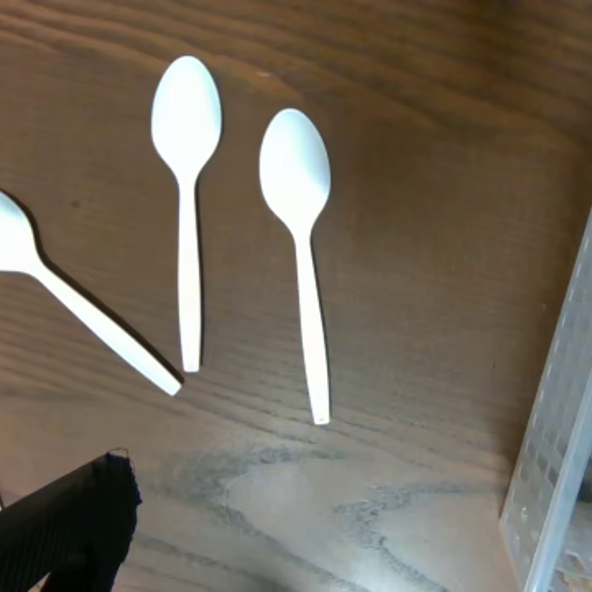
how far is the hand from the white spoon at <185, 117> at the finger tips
Around 24.5 cm
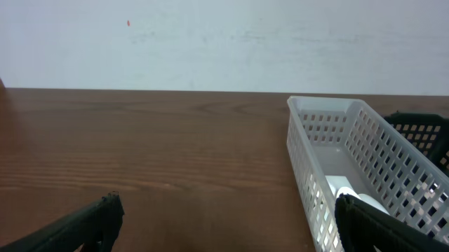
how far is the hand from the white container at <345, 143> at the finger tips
Around 37.7 cm
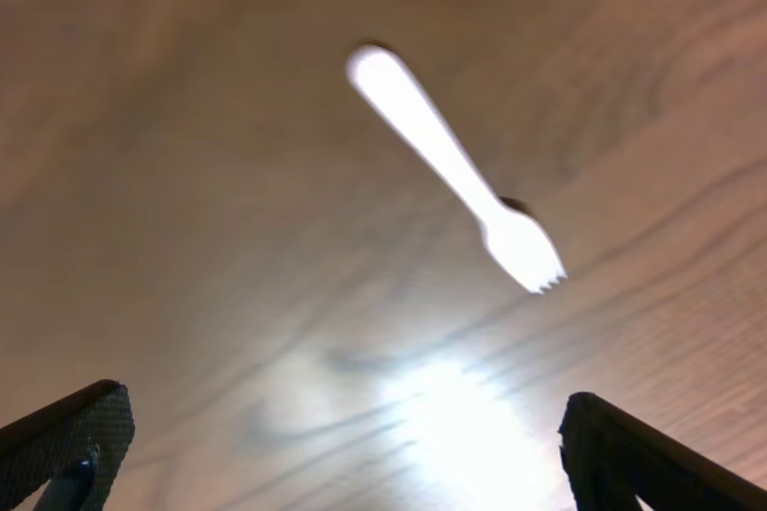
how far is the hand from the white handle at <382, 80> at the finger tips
Around 18.1 cm
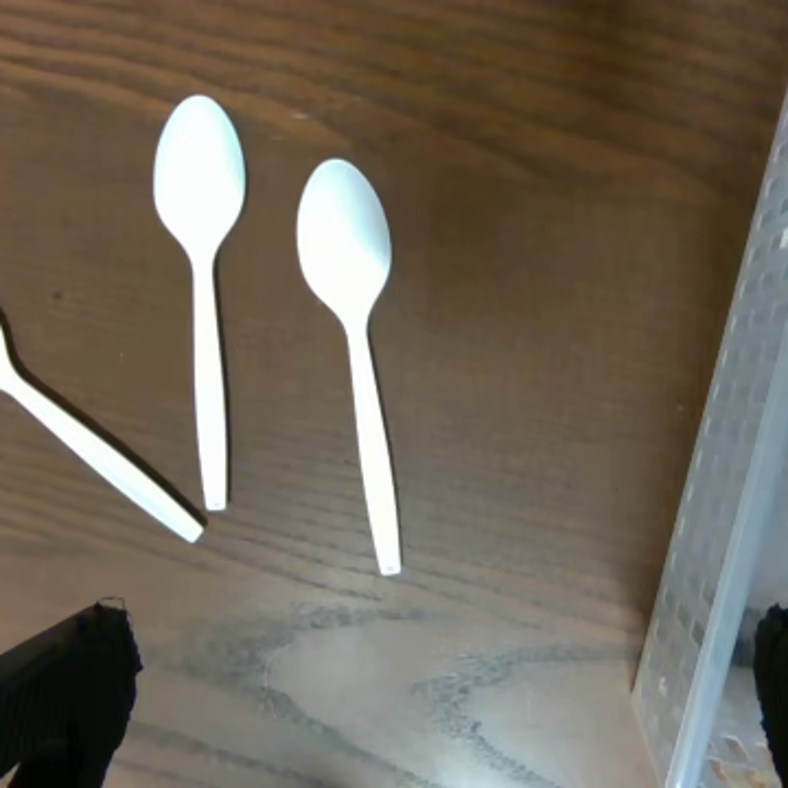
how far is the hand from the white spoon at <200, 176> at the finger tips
Around 24.5 cm
